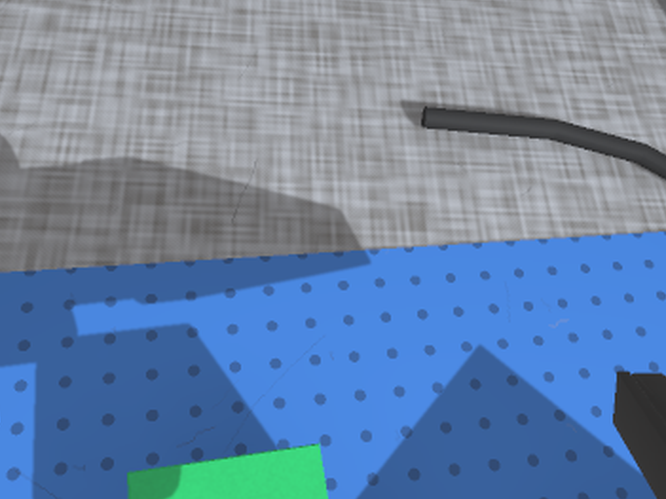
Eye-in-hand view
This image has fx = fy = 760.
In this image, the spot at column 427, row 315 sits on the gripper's right.
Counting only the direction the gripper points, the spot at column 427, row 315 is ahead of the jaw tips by 2 inches.
